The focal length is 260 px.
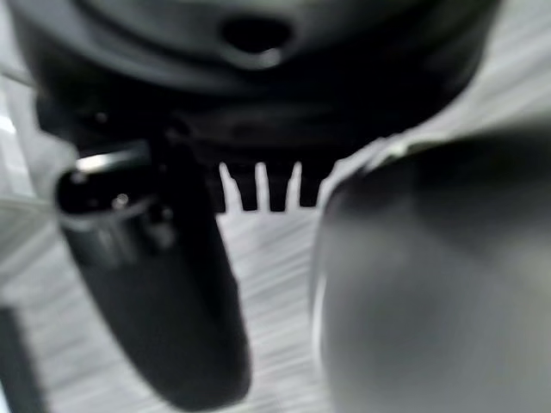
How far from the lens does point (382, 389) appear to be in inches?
3.96

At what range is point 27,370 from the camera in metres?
0.88

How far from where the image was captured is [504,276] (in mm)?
88

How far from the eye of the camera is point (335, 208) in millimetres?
136

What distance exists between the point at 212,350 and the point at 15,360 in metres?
1.31

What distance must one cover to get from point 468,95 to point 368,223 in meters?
0.55

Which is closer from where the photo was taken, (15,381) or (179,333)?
(179,333)

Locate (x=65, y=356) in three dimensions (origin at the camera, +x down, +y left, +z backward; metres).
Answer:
(0.533, 0.787, -0.973)

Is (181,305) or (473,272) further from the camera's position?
(473,272)

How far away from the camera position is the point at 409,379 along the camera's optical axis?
0.10 m

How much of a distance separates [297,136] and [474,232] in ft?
0.26

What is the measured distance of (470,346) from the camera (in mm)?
88

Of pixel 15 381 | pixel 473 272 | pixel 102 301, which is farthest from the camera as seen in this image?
pixel 15 381

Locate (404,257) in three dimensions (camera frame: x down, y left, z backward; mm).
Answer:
(18, -53, -107)

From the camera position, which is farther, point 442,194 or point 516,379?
point 442,194

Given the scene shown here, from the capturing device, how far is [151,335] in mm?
72

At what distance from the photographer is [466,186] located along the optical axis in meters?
0.10

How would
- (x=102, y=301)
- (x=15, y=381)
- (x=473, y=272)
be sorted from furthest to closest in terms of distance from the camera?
1. (x=15, y=381)
2. (x=473, y=272)
3. (x=102, y=301)

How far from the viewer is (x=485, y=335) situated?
0.283ft

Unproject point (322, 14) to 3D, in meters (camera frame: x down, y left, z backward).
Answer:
(-0.036, -0.008, -0.046)

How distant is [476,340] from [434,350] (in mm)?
14

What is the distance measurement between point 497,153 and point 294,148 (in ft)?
0.29
